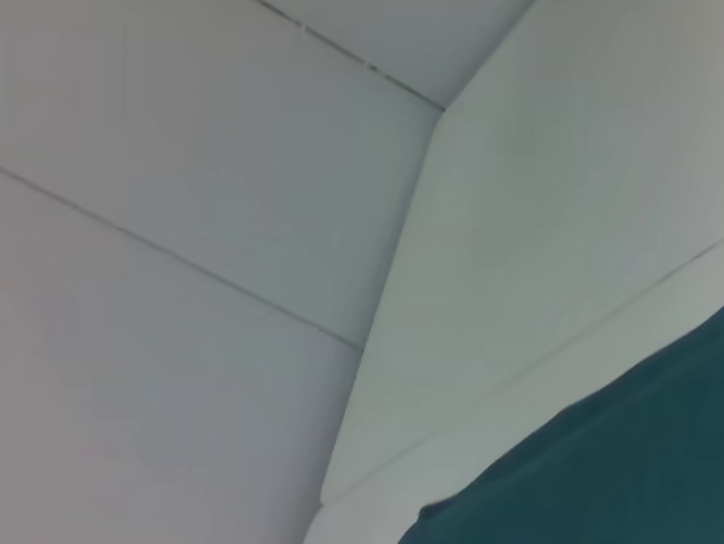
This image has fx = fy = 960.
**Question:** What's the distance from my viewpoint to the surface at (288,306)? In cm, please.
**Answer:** 115.2

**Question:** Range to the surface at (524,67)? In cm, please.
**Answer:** 107.9

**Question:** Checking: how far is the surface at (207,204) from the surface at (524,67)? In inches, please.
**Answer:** 15.7

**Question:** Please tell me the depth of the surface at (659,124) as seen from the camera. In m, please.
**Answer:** 0.671

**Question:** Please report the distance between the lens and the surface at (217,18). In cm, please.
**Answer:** 125.0

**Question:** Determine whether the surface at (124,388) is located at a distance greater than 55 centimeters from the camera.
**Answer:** yep

